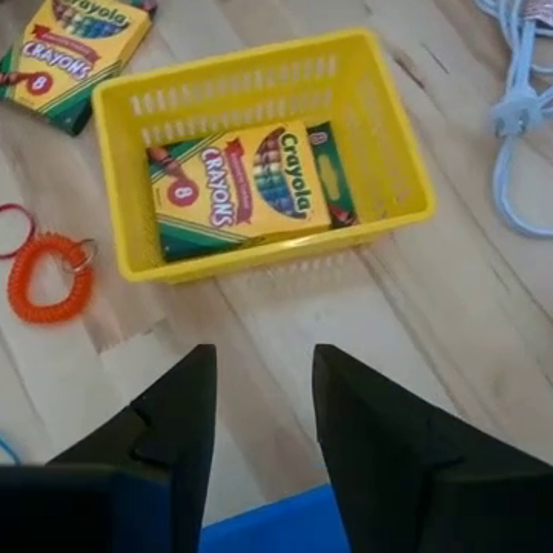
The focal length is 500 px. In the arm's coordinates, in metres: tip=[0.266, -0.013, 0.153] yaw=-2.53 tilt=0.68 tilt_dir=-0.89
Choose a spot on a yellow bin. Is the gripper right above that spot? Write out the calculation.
Yellow bin: at (314, 79)
Going straight down, the gripper lands at: (255, 410)
Error right in the picture ≈ 0.036 m
Error up in the picture ≈ 0.181 m
Picture right, in the arm's axes = (cos(yaw), sin(yaw)) = (cos(-2.53), sin(-2.53)) = (-0.819, -0.574)
Picture up, in the arm's axes = (-sin(yaw), cos(yaw)) = (0.574, -0.819)
Move = error right × picture right + error up × picture up = 0.036 × (-0.819, -0.574) + 0.181 × (0.574, -0.819) = (0.074, -0.169) m
Goal = tip + move = (0.266, -0.013) + (0.074, -0.169) = (0.340, -0.182) m
Length of the move = √(0.074² + (-0.169)²) = 0.184 m
Lined up (within 0.02 m)? 0.184 ≥ 0.02, so no
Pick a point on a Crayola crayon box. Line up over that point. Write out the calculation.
Crayola crayon box: at (238, 194)
Going straight down, the gripper lands at: (255, 410)
Error right in the picture ≈ -0.007 m
Error up in the picture ≈ 0.120 m
Picture right, in the arm's axes = (cos(yaw), sin(yaw)) = (cos(-2.53), sin(-2.53)) = (-0.819, -0.574)
Picture up, in the arm's axes = (-sin(yaw), cos(yaw)) = (0.574, -0.819)
Move = error right × picture right + error up × picture up = -0.007 × (-0.819, -0.574) + 0.120 × (0.574, -0.819) = (0.075, -0.094) m
Goal = tip + move = (0.266, -0.013) + (0.075, -0.094) = (0.341, -0.107) m
Length of the move = √(0.075² + (-0.094)²) = 0.120 m
Lined up before moving (within 0.02 m)? 0.120 ≥ 0.02, so no
